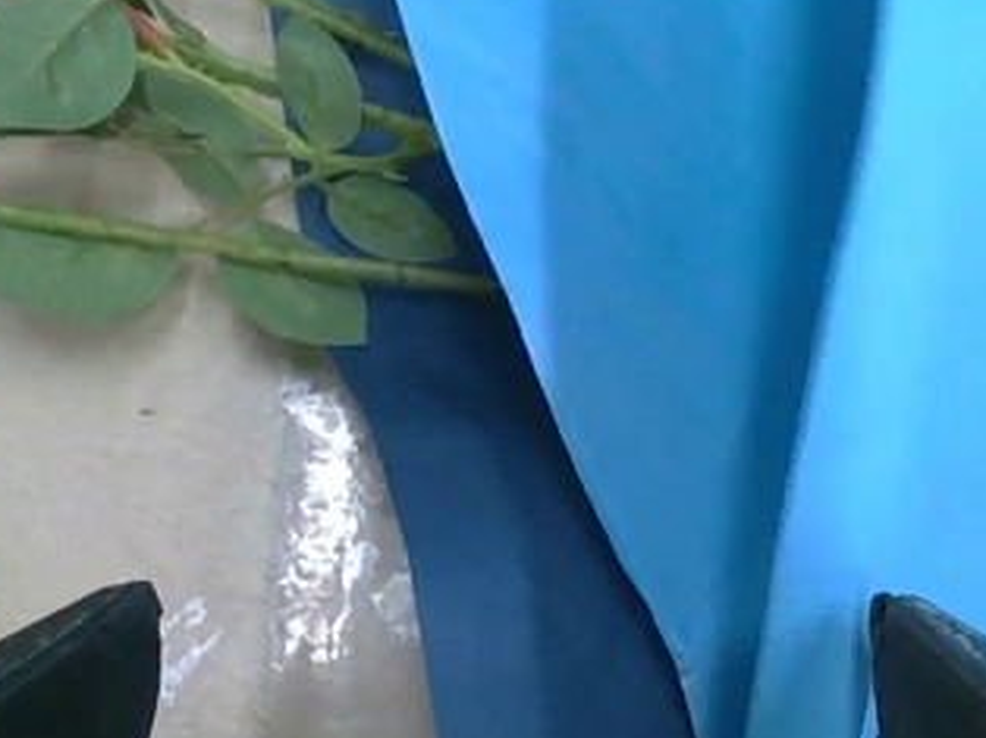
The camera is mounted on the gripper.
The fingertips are 14.4 cm off the work surface.
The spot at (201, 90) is 2.0 cm above the work surface.
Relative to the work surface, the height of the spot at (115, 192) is 0.0 cm.
